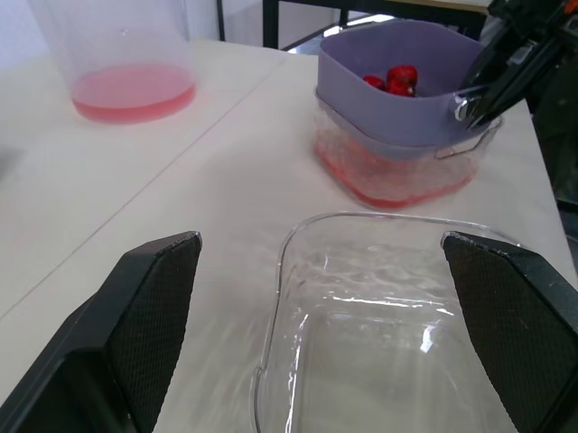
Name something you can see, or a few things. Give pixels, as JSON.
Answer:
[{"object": "purple plastic colander", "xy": [388, 100]}, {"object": "clear plastic basin", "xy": [388, 177]}]

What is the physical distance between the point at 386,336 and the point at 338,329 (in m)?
0.032

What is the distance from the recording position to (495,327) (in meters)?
0.075

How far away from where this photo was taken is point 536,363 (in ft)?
0.207

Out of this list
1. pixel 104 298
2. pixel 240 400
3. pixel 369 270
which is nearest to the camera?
pixel 104 298

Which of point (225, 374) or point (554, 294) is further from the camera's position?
point (225, 374)

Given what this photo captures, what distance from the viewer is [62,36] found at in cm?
38.5

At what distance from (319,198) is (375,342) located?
149 millimetres

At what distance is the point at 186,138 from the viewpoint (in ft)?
1.370

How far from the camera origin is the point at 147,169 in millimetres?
371

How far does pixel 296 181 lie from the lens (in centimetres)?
35.6

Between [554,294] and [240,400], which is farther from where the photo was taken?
[240,400]

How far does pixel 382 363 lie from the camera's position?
0.724 feet

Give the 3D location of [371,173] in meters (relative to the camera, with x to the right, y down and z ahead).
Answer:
(0.073, -0.038, 0.320)

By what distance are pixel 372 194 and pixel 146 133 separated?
0.282m

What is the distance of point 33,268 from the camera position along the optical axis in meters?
0.270

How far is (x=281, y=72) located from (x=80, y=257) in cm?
42.6

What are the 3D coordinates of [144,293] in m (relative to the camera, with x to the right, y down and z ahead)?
(-0.027, 0.014, 0.065)
